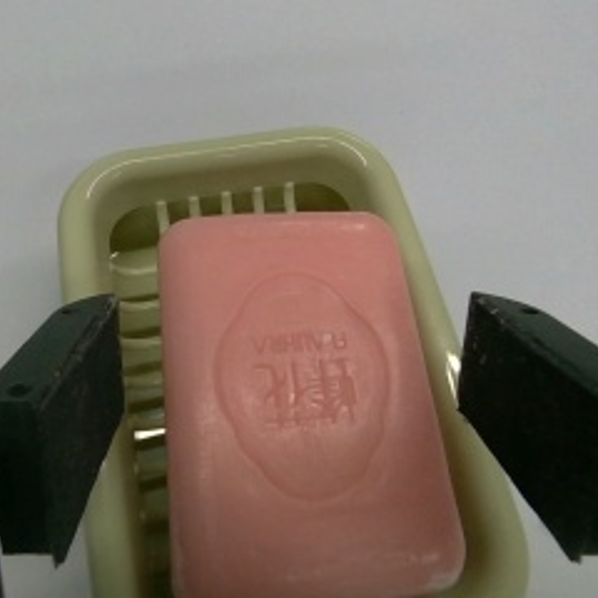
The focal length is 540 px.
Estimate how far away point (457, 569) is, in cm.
9.2
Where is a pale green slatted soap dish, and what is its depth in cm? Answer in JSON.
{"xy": [297, 168], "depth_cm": 14.1}
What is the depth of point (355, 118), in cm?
18.1
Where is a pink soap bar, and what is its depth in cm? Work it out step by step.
Location: (312, 509)
Edge pixels: (168, 412), (432, 400)
Apparent span = sqrt((432 - 168)^2 + (412 - 400)^2) = 264 px
Real span: about 4.9 cm
Depth = focal length * real span / apparent span = 540 * 4.9 / 264 = 10.0 cm
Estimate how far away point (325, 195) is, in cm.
14.7
